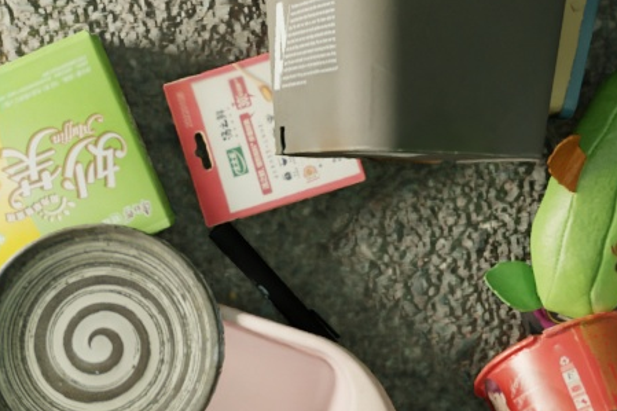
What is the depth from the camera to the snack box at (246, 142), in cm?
95.8
